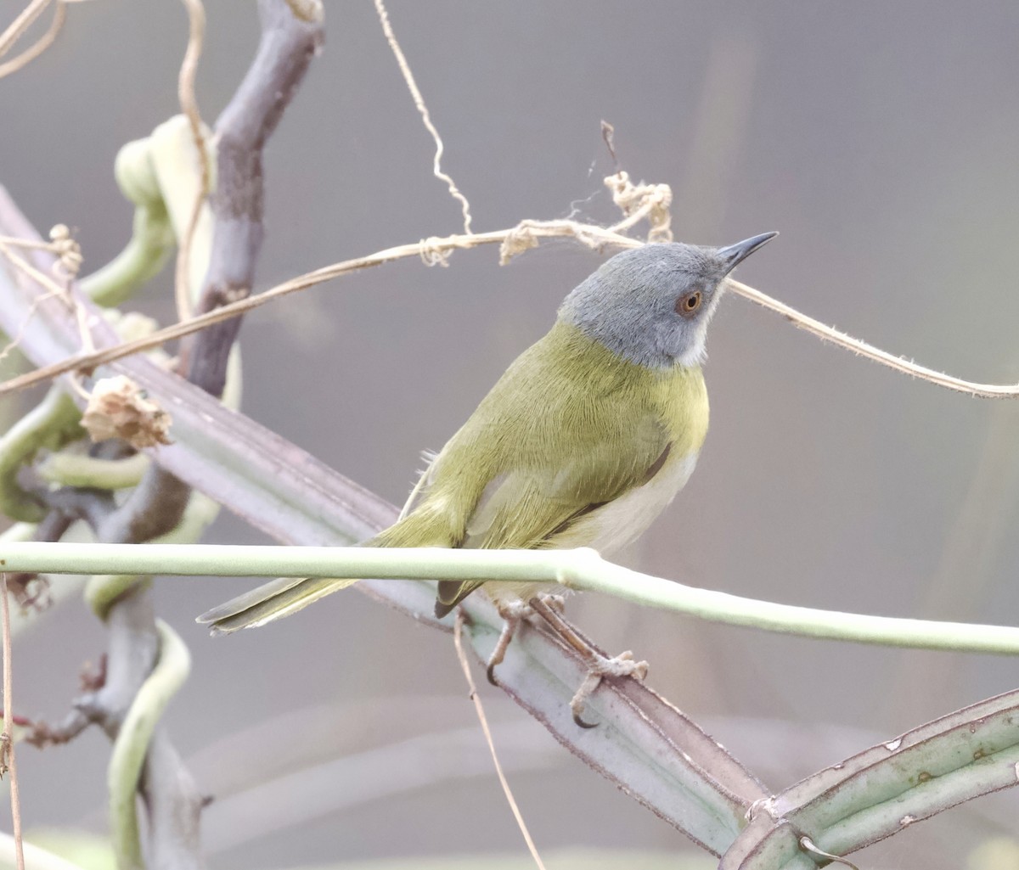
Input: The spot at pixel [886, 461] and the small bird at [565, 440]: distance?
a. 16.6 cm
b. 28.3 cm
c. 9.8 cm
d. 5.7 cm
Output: d
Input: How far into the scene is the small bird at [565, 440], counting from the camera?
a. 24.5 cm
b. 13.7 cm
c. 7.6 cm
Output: a
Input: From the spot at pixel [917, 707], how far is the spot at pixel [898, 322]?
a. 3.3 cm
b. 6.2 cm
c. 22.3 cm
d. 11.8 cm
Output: b
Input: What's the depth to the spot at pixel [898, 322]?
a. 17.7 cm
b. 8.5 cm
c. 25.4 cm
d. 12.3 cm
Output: c
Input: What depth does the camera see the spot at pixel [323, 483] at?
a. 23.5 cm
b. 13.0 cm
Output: a
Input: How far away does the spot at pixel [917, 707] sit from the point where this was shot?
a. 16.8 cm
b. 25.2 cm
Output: b
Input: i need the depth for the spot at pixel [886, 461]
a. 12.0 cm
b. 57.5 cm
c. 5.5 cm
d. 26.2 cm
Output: d
